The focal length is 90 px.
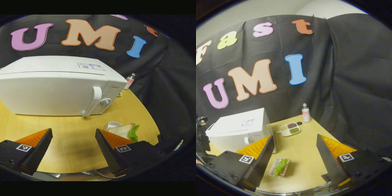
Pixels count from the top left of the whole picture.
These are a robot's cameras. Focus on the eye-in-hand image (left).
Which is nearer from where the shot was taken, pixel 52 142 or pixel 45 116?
pixel 52 142

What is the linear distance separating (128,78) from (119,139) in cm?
60.3

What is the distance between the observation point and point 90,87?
237 millimetres

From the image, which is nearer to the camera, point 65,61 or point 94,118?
point 65,61

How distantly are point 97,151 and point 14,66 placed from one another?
0.47 metres

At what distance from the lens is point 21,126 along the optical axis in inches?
9.15

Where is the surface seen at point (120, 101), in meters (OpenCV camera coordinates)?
(0.153, 0.023, 0.573)

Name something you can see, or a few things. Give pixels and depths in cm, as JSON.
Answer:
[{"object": "sandwich", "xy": [124, 130], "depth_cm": 27.7}, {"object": "microwave", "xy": [53, 87], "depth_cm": 19.6}]

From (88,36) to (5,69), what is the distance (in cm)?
48.1

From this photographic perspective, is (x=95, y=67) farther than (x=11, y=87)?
Yes

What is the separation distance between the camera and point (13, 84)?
13.7 centimetres

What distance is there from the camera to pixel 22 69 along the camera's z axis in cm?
16.0

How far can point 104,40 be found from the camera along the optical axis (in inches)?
17.88

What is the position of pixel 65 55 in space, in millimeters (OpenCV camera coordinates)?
(-186, -308, 452)

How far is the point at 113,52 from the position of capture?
547 mm

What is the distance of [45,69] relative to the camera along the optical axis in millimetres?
188

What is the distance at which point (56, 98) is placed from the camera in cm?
23.8

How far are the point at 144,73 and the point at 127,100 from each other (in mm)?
415
